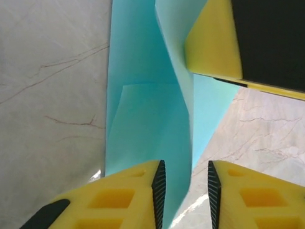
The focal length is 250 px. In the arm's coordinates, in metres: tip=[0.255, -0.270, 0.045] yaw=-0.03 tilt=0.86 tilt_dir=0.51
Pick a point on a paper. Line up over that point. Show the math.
Paper: pixel (145, 54)
Spot straight below the gripper: (145, 155)
Gap right in the image ≈ 0.001 m
Gap up in the image ≈ 0.045 m
Image right, in the arm's axes = (cos(yaw), sin(yaw)) = (cos(-0.03), sin(-0.03)) = (1.000, -0.030)
Image up, in the arm's axes = (-sin(yaw), cos(yaw)) = (0.030, 1.000)
Move = gap right × image right + gap up × image up = 0.001 × (1.000, -0.030) + 0.045 × (0.030, 1.000) = (0.002, 0.045) m
Target = tip + move = (0.255, -0.270) + (0.002, 0.045) = (0.257, -0.225) m
Length of the move = √(0.002² + 0.045²) = 0.045 m
Lined up before the move (within 0.02 m)? 0.045 ≥ 0.02, so no
